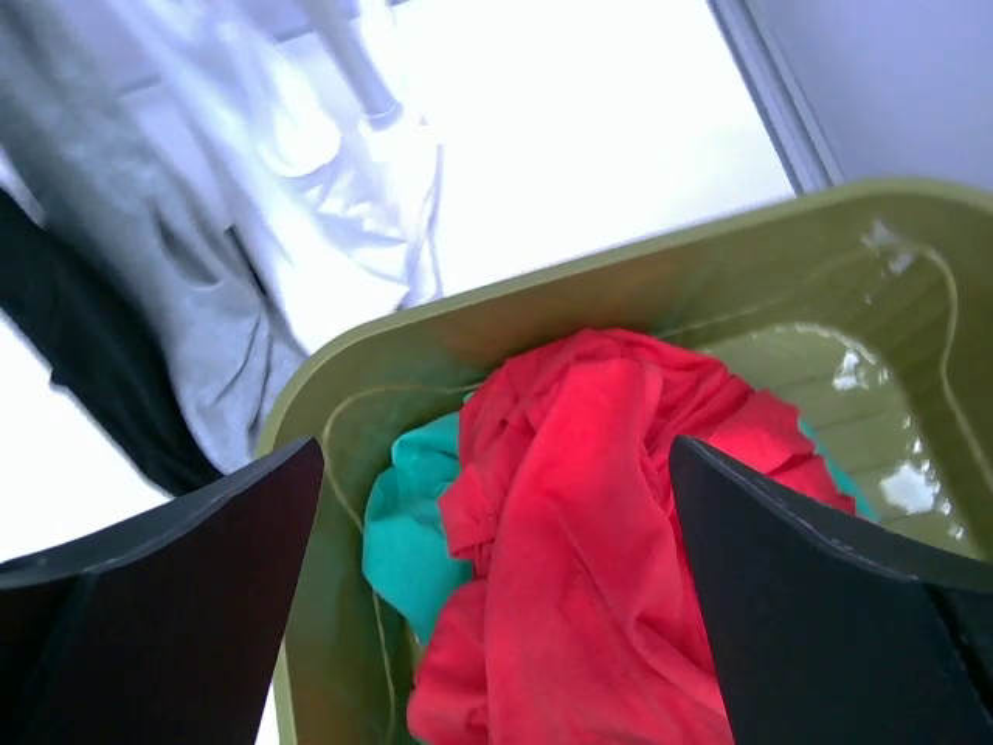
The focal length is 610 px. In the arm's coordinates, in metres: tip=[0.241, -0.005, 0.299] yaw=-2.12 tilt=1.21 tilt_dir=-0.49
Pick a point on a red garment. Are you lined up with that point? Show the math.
Red garment: at (605, 512)
Spot straight below the gripper: (544, 512)
Offset right in the picture ≈ 0.028 m
Offset up in the picture ≈ -0.002 m
Picture right, in the arm's axes = (cos(yaw), sin(yaw)) = (cos(-2.12), sin(-2.12)) = (-0.522, -0.853)
Picture up, in the arm's axes = (-sin(yaw), cos(yaw)) = (0.853, -0.522)
Move = offset right × picture right + offset up × picture up = 0.028 × (-0.522, -0.853) + (-0.002) × (0.853, -0.522) = (-0.016, -0.023) m
Target = tip + move = (0.241, -0.005) + (-0.016, -0.023) = (0.225, -0.028) m
Distance to move = √((-0.016)² + (-0.023)²) = 0.028 m
Lined up (within 0.02 m)? 0.028 ≥ 0.02, so no
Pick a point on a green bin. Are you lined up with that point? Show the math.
Green bin: at (621, 264)
Spot straight below the gripper: (544, 512)
Offset right in the picture ≈ 0.042 m
Offset up in the picture ≈ 0.116 m
Picture right, in the arm's axes = (cos(yaw), sin(yaw)) = (cos(-2.12), sin(-2.12)) = (-0.522, -0.853)
Picture up, in the arm's axes = (-sin(yaw), cos(yaw)) = (0.853, -0.522)
Move = offset right × picture right + offset up × picture up = 0.042 × (-0.522, -0.853) + 0.116 × (0.853, -0.522) = (0.077, -0.096) m
Target = tip + move = (0.241, -0.005) + (0.077, -0.096) = (0.318, -0.101) m
Distance to move = √(0.077² + (-0.096)²) = 0.123 m
Lined up (within 0.02 m)? 0.123 ≥ 0.02, so no
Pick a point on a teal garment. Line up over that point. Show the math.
Teal garment: at (411, 528)
Spot straight below the gripper: (544, 512)
Offset right in the picture ≈ -0.079 m
Offset up in the picture ≈ -0.003 m
Picture right, in the arm's axes = (cos(yaw), sin(yaw)) = (cos(-2.12), sin(-2.12)) = (-0.522, -0.853)
Picture up, in the arm's axes = (-sin(yaw), cos(yaw)) = (0.853, -0.522)
Move = offset right × picture right + offset up × picture up = -0.079 × (-0.522, -0.853) + (-0.003) × (0.853, -0.522) = (0.039, 0.069) m
Target = tip + move = (0.241, -0.005) + (0.039, 0.069) = (0.280, 0.064) m
Distance to move = √(0.039² + 0.069²) = 0.079 m
Lined up to begin with (within 0.02 m)? 0.079 ≥ 0.02, so no
